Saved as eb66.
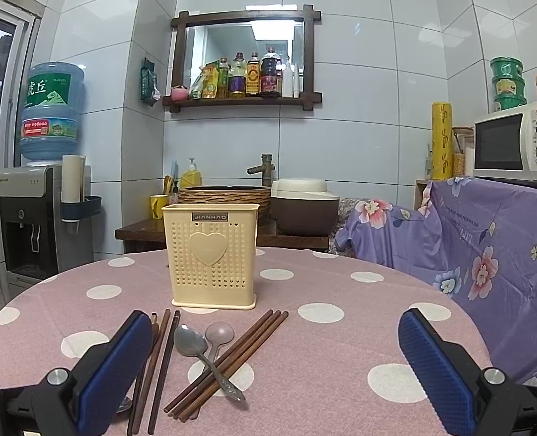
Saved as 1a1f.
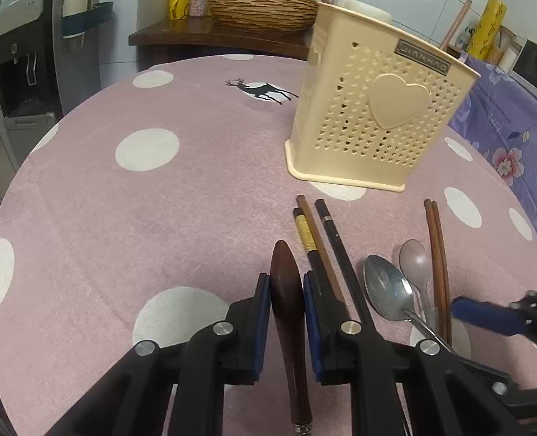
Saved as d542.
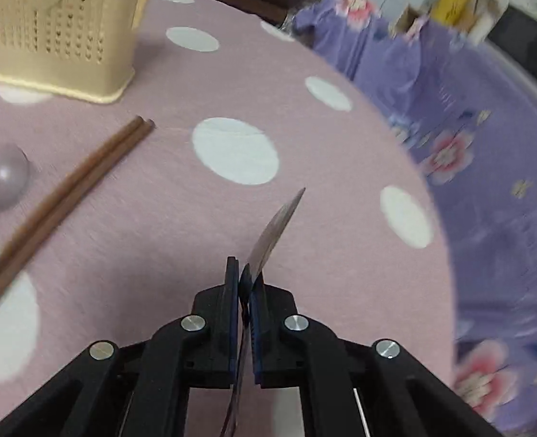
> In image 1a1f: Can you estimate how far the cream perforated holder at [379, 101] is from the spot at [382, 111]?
~10 mm
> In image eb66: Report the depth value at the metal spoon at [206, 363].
About 298 mm.
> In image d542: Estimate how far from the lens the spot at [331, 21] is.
I'd say 587 mm.
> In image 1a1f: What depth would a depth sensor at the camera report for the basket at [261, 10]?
553 mm or so.
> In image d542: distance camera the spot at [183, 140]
204 mm, roughly.
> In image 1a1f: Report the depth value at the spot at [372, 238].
206 mm from the camera.
